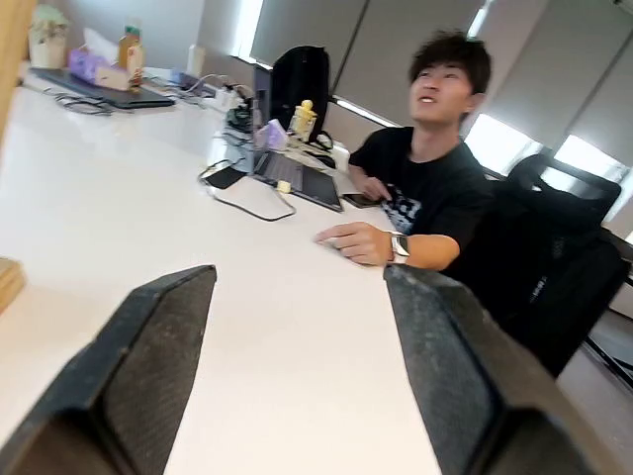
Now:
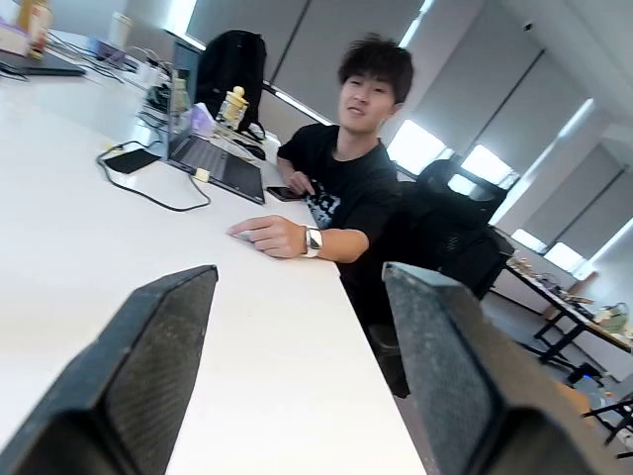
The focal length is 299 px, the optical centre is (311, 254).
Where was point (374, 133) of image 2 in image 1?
[453, 129]
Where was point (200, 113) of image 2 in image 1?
[273, 129]
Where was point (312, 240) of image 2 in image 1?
[398, 247]
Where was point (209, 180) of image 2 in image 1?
[290, 191]
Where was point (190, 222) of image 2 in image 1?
[280, 231]
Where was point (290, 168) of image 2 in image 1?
[362, 175]
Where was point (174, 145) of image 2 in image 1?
[256, 161]
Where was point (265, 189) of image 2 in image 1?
[341, 197]
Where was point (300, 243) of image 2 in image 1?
[387, 250]
